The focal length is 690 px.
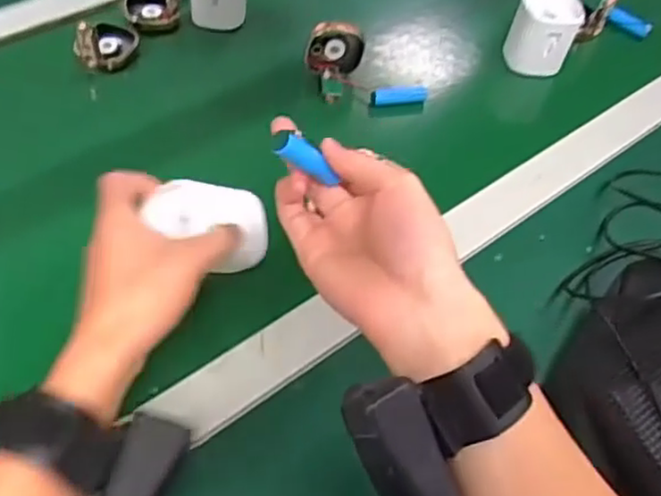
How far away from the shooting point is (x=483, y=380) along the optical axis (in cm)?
31.8

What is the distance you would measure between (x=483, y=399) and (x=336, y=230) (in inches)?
5.09

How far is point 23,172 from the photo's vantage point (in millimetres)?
623

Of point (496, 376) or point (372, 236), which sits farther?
point (372, 236)

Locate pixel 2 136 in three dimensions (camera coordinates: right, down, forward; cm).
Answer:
(-30.7, -10.4, 62.3)

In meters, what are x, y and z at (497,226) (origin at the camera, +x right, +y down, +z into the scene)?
(0.133, -0.018, 0.573)

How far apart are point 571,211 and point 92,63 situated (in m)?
0.452

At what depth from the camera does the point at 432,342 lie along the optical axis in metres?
0.331

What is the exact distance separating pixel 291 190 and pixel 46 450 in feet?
0.593

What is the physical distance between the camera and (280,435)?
0.446 m

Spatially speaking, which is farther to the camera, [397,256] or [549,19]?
[549,19]

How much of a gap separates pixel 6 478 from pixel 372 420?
16.5cm

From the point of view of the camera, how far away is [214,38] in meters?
0.705

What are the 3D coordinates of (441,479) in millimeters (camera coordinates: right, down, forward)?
(48, 102, 316)

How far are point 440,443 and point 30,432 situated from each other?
189 mm

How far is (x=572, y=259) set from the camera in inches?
22.38

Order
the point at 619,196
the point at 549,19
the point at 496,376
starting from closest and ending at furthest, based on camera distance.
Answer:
the point at 496,376
the point at 619,196
the point at 549,19

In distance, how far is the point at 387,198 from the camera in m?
0.354

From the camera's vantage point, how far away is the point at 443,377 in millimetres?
324

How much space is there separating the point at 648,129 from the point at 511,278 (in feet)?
0.770

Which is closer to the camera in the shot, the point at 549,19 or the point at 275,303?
the point at 275,303

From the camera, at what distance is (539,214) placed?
588mm

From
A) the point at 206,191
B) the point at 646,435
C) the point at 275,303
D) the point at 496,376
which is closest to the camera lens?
the point at 496,376
